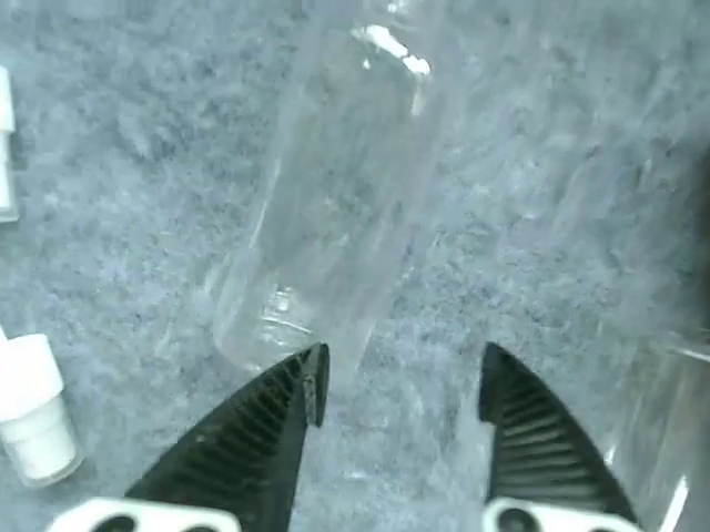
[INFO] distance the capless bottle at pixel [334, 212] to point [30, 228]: 9 cm.
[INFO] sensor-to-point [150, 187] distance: 15 cm.
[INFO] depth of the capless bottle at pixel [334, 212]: 15 cm.
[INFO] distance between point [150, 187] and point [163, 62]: 4 cm.
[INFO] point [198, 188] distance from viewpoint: 15 cm.
